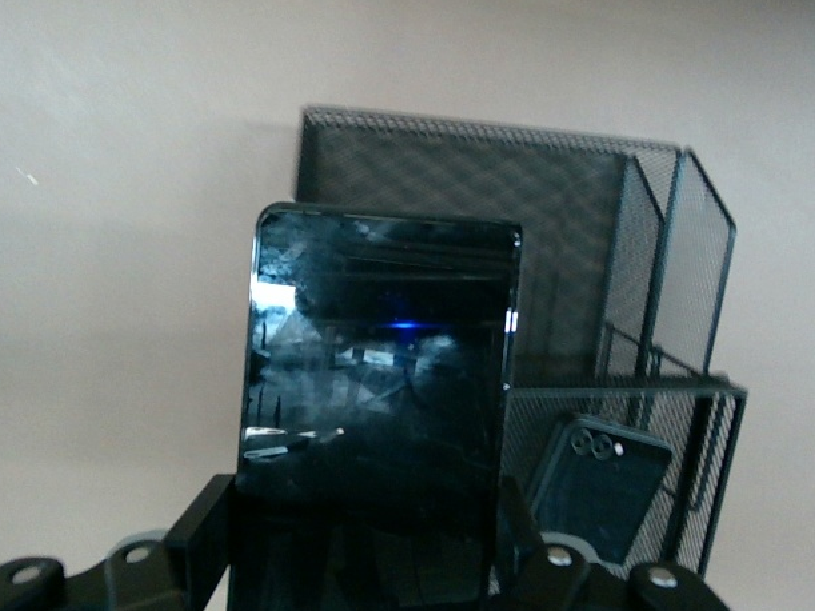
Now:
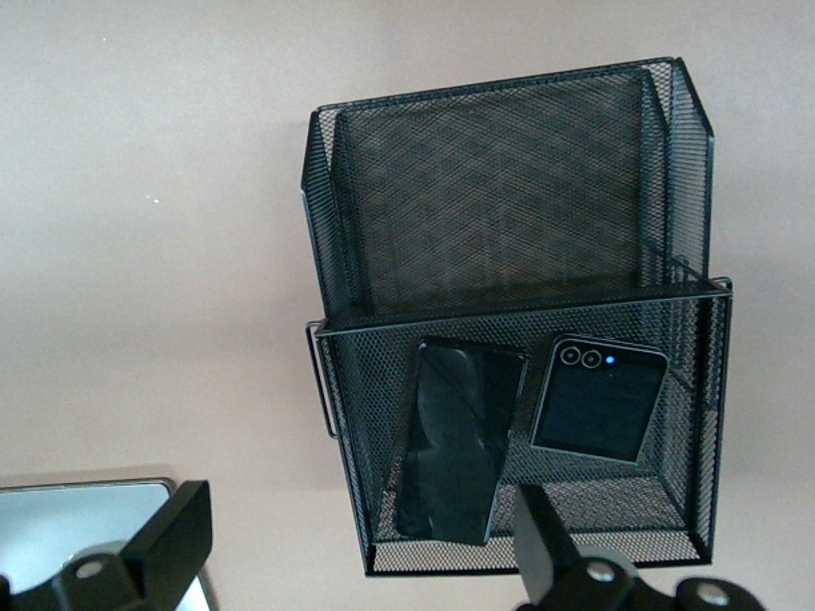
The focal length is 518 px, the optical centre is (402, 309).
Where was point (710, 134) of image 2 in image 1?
[732, 228]
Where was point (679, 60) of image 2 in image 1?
[690, 152]
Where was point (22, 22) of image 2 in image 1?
out of view
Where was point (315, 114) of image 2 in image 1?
[308, 112]
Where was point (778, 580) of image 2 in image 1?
out of view
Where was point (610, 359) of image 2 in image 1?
[619, 449]
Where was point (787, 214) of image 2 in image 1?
[723, 315]
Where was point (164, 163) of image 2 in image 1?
[58, 133]
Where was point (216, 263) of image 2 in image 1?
[107, 277]
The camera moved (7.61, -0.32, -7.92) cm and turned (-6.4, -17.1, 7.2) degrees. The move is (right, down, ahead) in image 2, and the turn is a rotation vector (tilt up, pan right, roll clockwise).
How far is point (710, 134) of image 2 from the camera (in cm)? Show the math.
Match in image 1: (732, 228)
Lens distortion: small
Corrected for the turn = (732, 228) rotated by (6.4, 17.1, -7.2) degrees = (1006, 65)
Shift in x = 1006 - 710 = 296 px
Pixels from centre = 1006 - 402 = 604 px
Depth = (focal length * move right - pixels from centre * move ahead) / shift = (518 * 7.61 - 604 * (-7.92)) / 296 = (3941.98 - (-4783.68)) / 296 = 8725.66 / 296 = 29.5 cm
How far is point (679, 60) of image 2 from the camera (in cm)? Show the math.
Match in image 1: (690, 152)
Lens distortion: small
Corrected for the turn = (690, 152) rotated by (6.4, 17.1, -7.2) degrees = (930, -24)
Shift in x = 930 - 679 = 251 px
Pixels from centre = 930 - 402 = 528 px
Depth = (focal length * move right - pixels from centre * move ahead) / shift = (518 * 7.61 - 528 * (-7.92)) / 251 = (3941.98 - (-4181.76)) / 251 = 8123.74 / 251 = 32.4 cm
